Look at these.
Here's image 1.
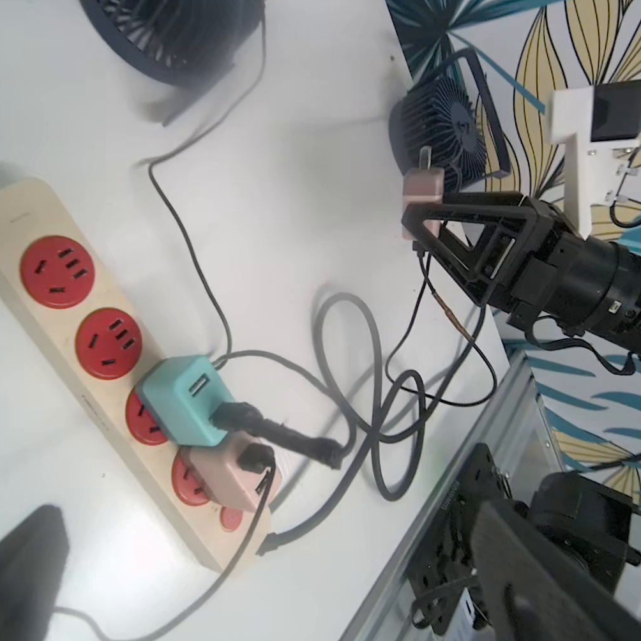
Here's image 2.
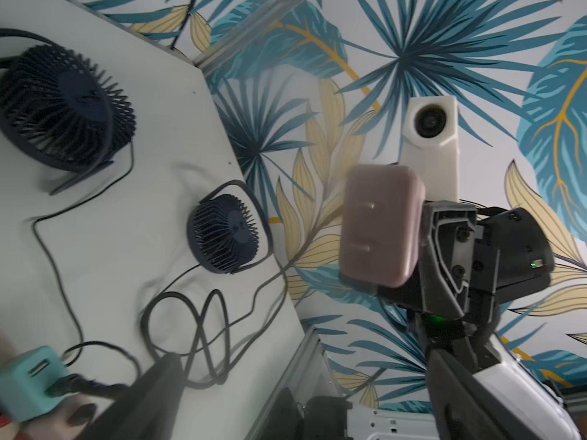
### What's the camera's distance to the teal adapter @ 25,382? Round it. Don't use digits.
Twenty centimetres

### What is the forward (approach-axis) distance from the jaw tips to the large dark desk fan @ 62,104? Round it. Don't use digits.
Twenty-six centimetres

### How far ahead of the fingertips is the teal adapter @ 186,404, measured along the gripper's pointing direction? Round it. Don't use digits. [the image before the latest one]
Ten centimetres

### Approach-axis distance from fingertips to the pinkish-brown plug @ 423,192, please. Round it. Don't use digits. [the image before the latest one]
Twenty-four centimetres

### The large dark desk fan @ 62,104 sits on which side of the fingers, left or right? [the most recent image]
Left

